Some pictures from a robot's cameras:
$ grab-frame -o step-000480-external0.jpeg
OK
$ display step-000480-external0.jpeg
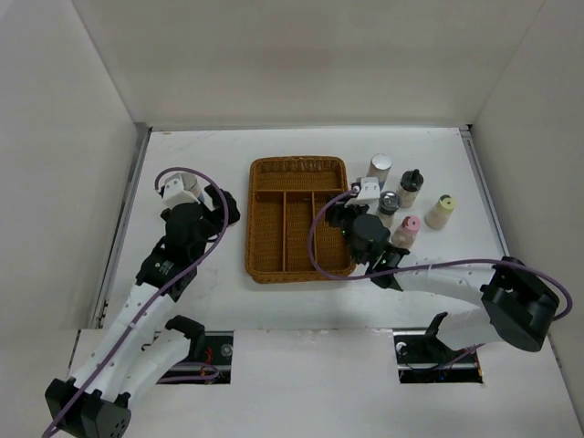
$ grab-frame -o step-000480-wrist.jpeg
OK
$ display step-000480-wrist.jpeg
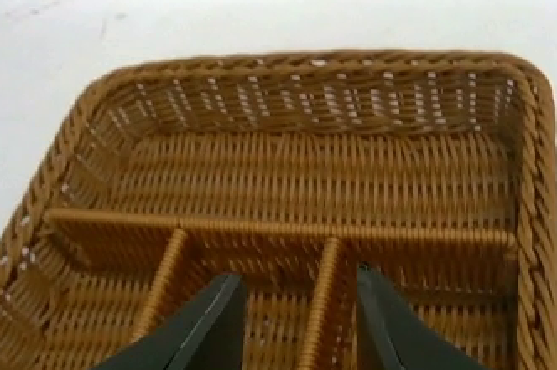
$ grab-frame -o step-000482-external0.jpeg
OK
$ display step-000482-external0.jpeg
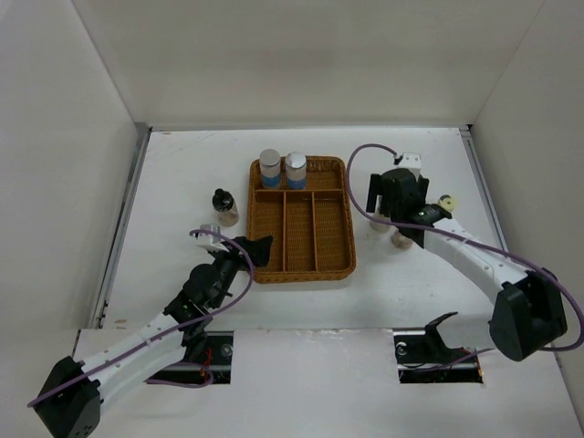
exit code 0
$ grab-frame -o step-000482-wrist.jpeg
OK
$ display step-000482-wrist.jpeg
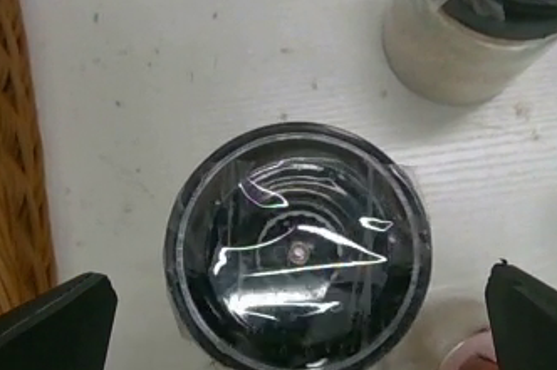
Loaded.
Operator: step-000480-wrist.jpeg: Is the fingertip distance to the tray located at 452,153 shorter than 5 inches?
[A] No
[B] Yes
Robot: A
